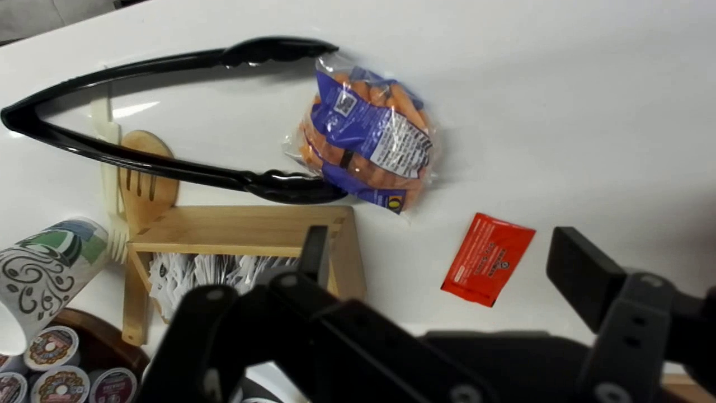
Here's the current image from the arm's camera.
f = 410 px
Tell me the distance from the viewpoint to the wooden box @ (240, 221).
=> Depth: 33.4 cm.
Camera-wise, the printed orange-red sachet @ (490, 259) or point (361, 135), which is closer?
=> Point (361, 135) sits closer.
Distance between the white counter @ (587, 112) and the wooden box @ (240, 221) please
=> Somewhere around 26.1 cm.
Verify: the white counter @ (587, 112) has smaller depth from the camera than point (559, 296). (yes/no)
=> Yes
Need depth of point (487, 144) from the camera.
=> Estimated at 28.0 cm.
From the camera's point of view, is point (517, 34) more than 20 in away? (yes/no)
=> No
